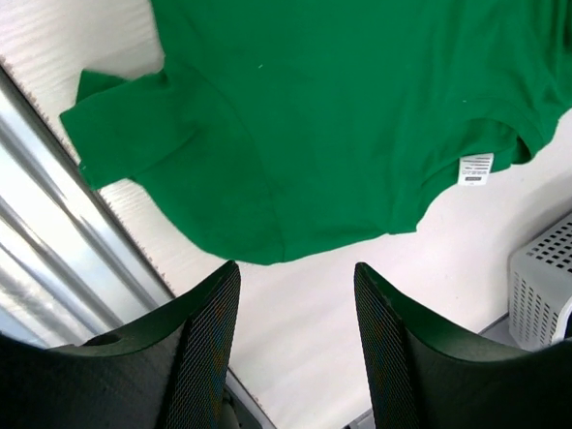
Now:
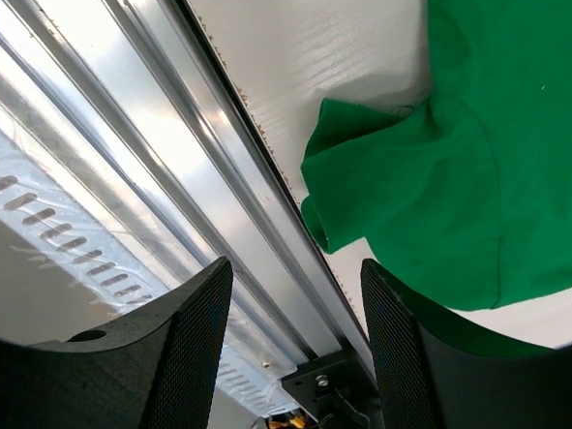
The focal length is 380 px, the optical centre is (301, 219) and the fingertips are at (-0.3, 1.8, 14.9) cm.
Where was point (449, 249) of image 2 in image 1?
[229, 206]
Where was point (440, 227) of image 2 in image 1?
[215, 184]
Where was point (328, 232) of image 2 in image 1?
[84, 162]
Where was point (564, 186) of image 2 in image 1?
[309, 148]
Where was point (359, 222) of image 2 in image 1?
[118, 159]
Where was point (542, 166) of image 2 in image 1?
[284, 130]
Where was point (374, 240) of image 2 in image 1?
[156, 196]
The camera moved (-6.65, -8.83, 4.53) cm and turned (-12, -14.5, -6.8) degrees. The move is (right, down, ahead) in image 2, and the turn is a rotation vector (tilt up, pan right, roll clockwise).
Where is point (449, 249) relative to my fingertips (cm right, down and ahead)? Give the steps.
In image 1: (229, 206)
Lens distortion: small
Corrected for the turn = (229, 206) rotated by (12, 14.5, 6.8) degrees = (332, 122)
Disparity in y = 122 - 249 = -127 px
Pixels from centre = 122 - 219 = -97 px
Depth = (focal length * move down - pixels from centre * move ahead) / disparity = (380 * (-8.83) - (-97) * 4.53) / (-127) = (-3355.4 - (-439.41)) / (-127) = -2915.99 / (-127) = 23.0 cm
Right of the camera = (x - centre x) * depth / focal length = (449 - 301) * 23.0 / 380 = 9.0 cm
Down from the camera = (y - centre y) * depth / focal length = (249 - 219) * 23.0 / 380 = 1.8 cm
Offset = (right, down, depth) - fingertips = (9.0, 1.8, 23.0) - (-0.3, 1.8, 14.9) = (9.3, 0.0, 8.1) cm
Would closing now pinch that exact spot? no
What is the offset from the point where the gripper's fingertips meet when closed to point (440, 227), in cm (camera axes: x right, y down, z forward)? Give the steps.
In image 1: (215, 184)
Lens distortion: small
Corrected for the turn = (215, 184) rotated by (12, 14.5, 6.8) degrees = (321, 98)
Disparity in y = 98 - 227 = -129 px
Pixels from centre = 98 - 219 = -121 px
Depth = (focal length * move down - pixels from centre * move ahead) / disparity = (380 * (-8.83) - (-121) * 4.53) / (-129) = (-3355.4 - (-548.13)) / (-129) = -2807.27 / (-129) = 21.8 cm
Right of the camera = (x - centre x) * depth / focal length = (440 - 301) * 21.8 / 380 = 8.0 cm
Down from the camera = (y - centre y) * depth / focal length = (227 - 219) * 21.8 / 380 = 0.5 cm
Offset = (right, down, depth) - fingertips = (8.0, 0.5, 21.8) - (-0.3, 1.8, 14.9) = (8.3, -1.3, 6.9) cm
Would closing now pinch that exact spot? no
